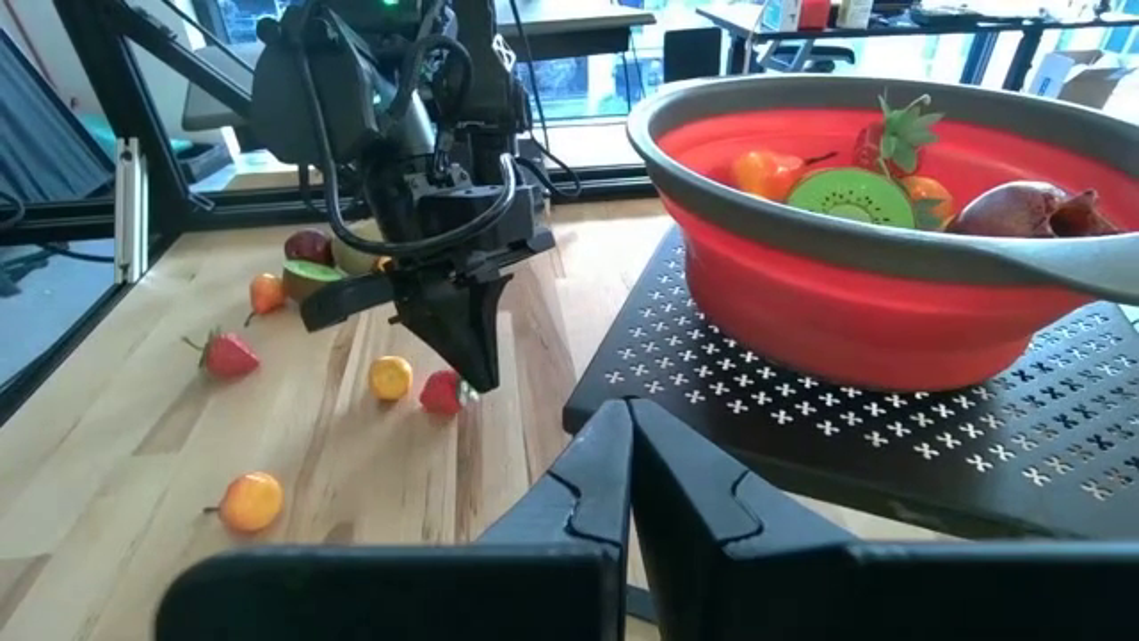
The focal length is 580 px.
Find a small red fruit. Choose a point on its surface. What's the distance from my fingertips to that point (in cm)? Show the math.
Where the fingertips would meet: pixel (636, 418), depth: about 10.9 cm
Small red fruit: pixel (436, 394), depth: about 40.7 cm
Forward = object depth - fingertip depth = 40.7 - 10.9 = 29.8 cm
Right of the fingertips: about -11.2 cm
Down from the fingertips: about 3.4 cm
Distance = sqrt(forward^2 + right^2 + down^2) = sqrt(29.8^2 + (-11.2)^2 + 3.4^2) = 32.0 cm
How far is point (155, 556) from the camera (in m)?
0.32
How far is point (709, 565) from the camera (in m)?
0.06
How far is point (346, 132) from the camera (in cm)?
29.0
